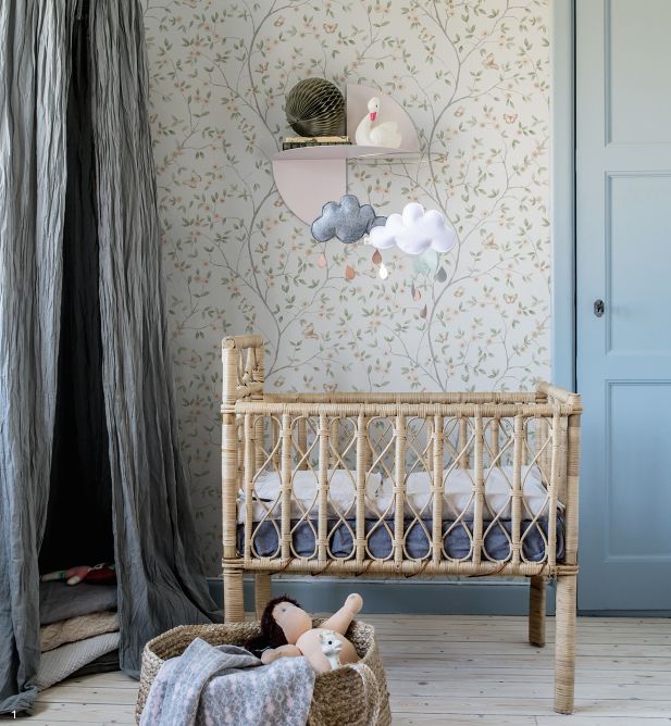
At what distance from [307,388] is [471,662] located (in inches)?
39.5

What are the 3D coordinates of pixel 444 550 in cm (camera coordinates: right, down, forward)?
(27, 46, 205)

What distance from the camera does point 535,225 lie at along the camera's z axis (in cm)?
272

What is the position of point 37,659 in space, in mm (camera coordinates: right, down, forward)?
(-757, 753, 2113)

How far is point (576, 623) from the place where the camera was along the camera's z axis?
2.67m

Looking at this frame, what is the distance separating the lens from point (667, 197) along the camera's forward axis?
8.79 ft

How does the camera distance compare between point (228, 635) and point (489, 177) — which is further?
point (489, 177)

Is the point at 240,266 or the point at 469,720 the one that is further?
the point at 240,266

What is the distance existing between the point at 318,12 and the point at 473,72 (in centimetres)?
55

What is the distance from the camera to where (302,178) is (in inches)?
108

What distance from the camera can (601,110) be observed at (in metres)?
2.67

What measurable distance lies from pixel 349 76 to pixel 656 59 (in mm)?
982

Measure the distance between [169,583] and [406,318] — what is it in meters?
1.12

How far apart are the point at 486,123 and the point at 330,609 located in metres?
1.67

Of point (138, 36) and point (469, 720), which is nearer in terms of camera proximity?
point (469, 720)

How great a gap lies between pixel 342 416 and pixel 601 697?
0.98 m

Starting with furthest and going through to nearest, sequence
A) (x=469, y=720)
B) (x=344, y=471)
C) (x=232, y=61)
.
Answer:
(x=232, y=61) > (x=344, y=471) > (x=469, y=720)

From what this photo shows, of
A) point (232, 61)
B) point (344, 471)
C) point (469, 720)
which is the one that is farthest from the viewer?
point (232, 61)

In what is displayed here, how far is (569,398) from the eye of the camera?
6.60 feet

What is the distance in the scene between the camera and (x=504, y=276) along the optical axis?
2.73 metres

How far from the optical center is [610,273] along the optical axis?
2701 millimetres

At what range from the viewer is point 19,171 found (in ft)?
6.82

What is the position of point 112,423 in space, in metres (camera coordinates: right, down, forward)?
(-0.62, 0.17, 2.30)
